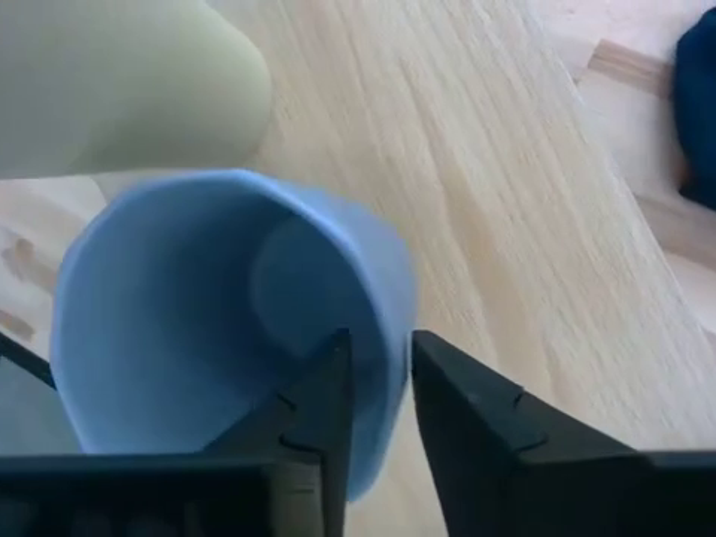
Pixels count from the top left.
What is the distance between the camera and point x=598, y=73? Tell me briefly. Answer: Depth: 11.7 inches.
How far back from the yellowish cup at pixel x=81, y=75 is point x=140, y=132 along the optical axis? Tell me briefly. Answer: Close to 1.2 inches.
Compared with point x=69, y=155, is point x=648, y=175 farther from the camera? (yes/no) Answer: Yes
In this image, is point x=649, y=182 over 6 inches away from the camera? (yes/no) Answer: Yes
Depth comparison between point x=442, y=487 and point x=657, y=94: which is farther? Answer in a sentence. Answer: I think point x=657, y=94.
